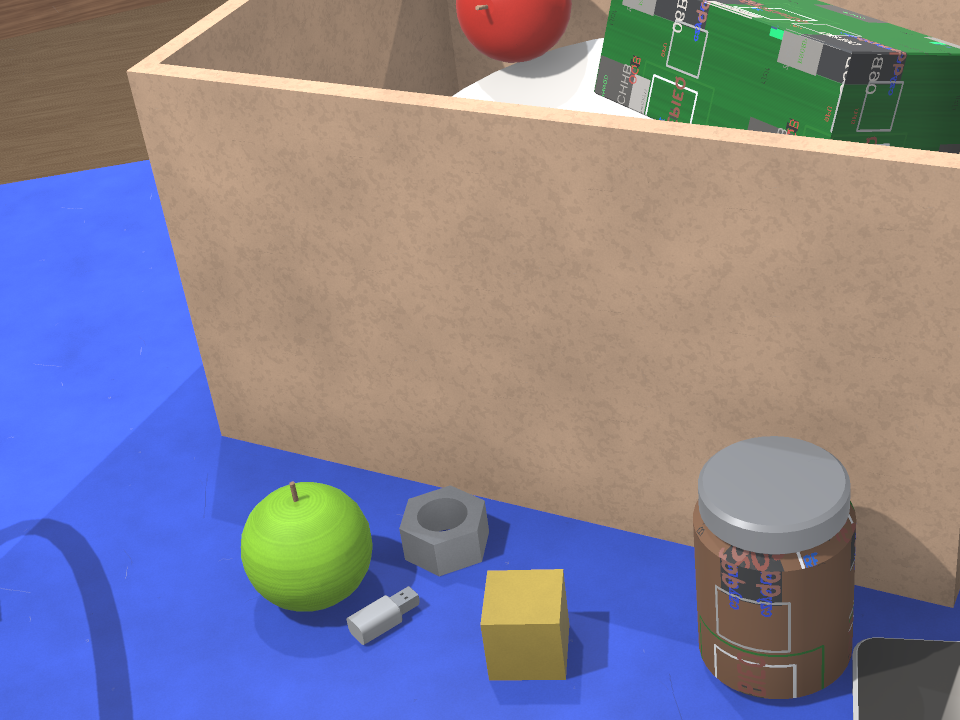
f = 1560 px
The z-distance from the camera to the jar near <775, 567> is 61.5cm.
The block near <525, 625> and pixel <484, 473> differ in depth, and the closer of them is the block near <525, 625>.
From the viewpoint of this photo, the nut near <439, 543> is 74.0cm away.
The distance of the block near <525, 625> from the nut near <439, 543> is about 8.5cm.
The plug near <381, 615> sits 71.8cm from the camera.
Pixel <441, 384> is at a depth of 76.4cm.
The scene depth at pixel <639, 350> is 69.5cm.
From where the picture was taken, pixel <745, 94> is about 70.0cm away.
